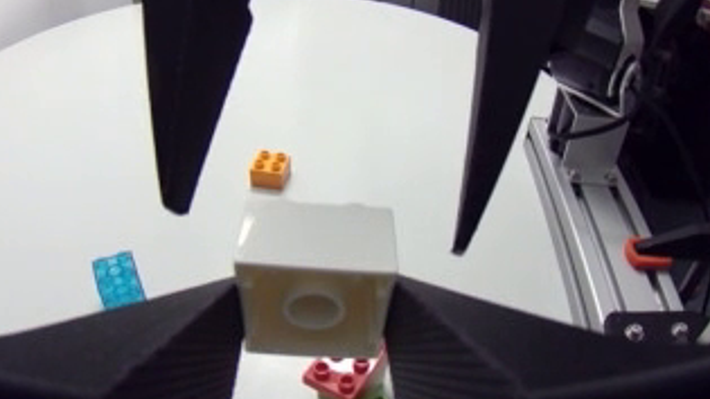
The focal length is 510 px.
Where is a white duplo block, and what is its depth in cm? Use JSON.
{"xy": [316, 258], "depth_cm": 9.6}
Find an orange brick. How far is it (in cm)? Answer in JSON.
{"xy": [271, 165], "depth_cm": 47.3}
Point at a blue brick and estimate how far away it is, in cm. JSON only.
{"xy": [116, 269], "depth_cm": 33.5}
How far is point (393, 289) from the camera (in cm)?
9.5
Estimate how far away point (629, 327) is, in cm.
27.4
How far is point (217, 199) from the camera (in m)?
0.464
